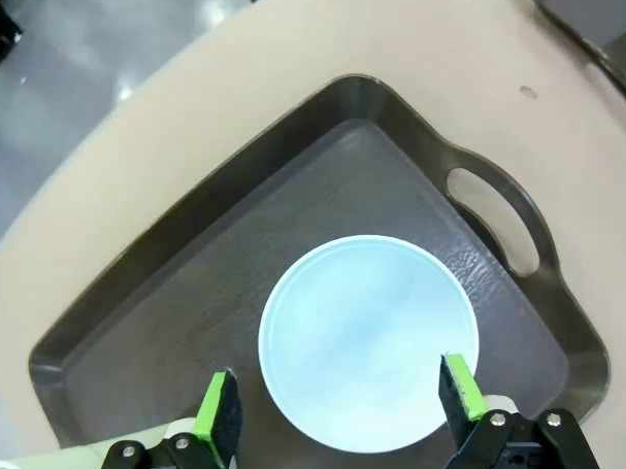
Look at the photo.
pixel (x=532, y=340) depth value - 21 centimeters
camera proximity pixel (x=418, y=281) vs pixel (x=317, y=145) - Pixel (x=418, y=281)
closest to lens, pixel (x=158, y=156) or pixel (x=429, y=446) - Pixel (x=429, y=446)
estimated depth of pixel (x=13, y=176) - 141 centimeters
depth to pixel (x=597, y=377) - 18 centimeters
